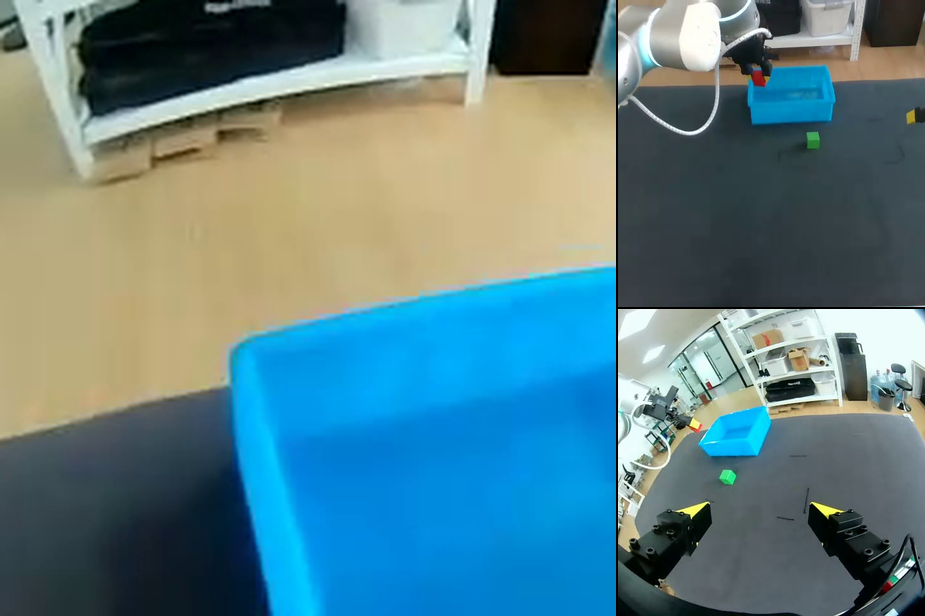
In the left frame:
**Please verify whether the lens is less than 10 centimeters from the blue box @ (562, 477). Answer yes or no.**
No.

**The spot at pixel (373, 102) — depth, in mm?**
About 1694 millimeters.

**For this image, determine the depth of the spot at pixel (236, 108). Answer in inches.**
About 65.1 inches.

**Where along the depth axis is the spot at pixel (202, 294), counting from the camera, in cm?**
About 130.8 centimeters.

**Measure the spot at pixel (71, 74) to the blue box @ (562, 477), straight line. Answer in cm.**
About 166.7 centimeters.

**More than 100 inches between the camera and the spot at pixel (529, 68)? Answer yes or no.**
No.

